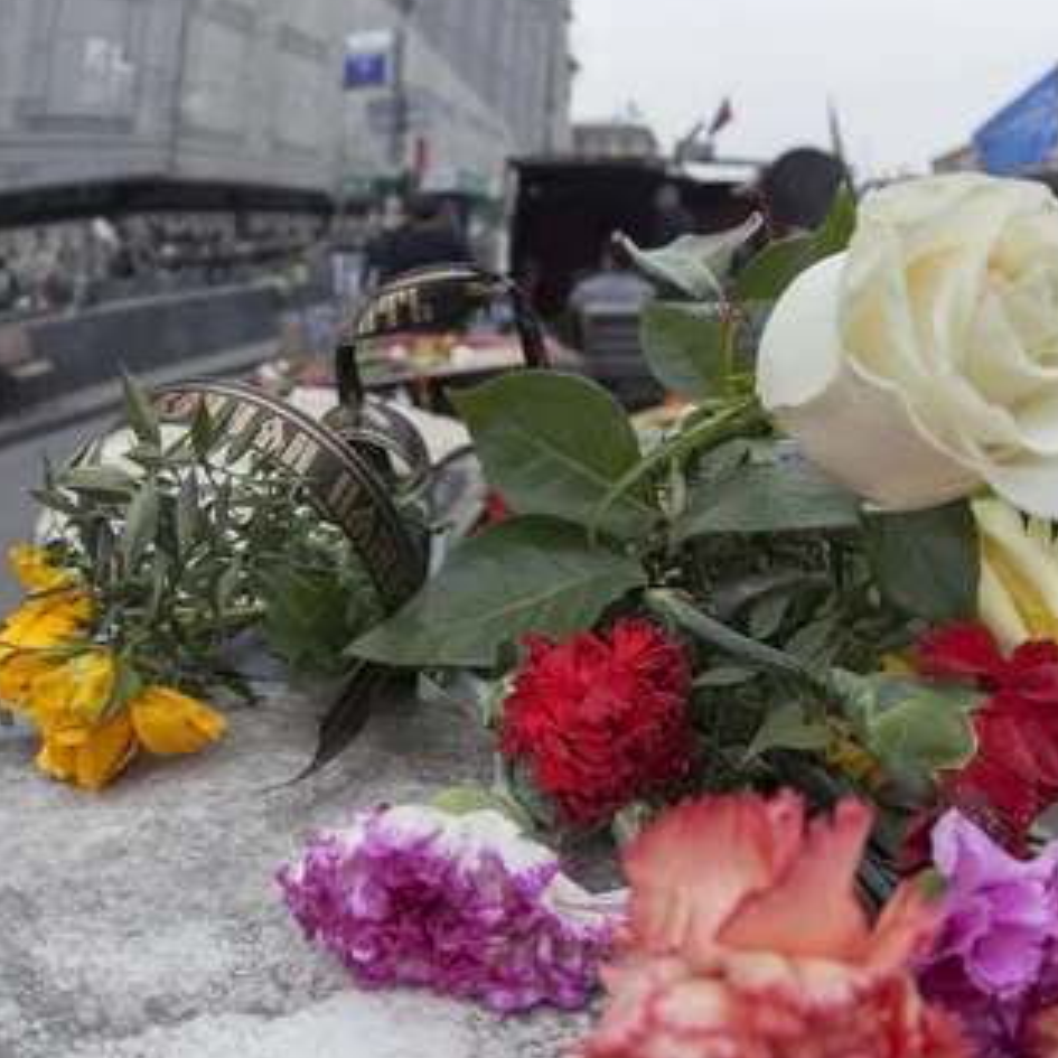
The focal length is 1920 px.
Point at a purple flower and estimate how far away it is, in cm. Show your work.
Pixel: (451, 908)
Endpoints: (280, 871), (609, 945)
Size in pixels = √((609 − 280)² + (945 − 871)²) = 337 px
True size ≈ 7.0 cm
Distance from the camera = focal length × true size ÷ size in pixels = 1920 × 7.0 ÷ 337 = 39.9 cm
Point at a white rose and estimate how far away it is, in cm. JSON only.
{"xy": [955, 350], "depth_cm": 36.8}
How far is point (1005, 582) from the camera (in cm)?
42.9
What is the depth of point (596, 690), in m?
0.419
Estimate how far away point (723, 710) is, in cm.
45.4
